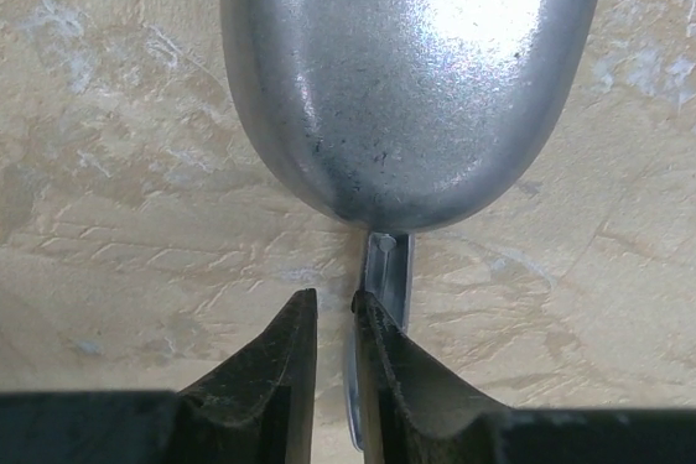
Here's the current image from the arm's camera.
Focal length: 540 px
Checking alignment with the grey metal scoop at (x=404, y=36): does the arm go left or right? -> Right
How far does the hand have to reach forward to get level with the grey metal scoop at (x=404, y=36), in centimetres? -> 1.2 centimetres
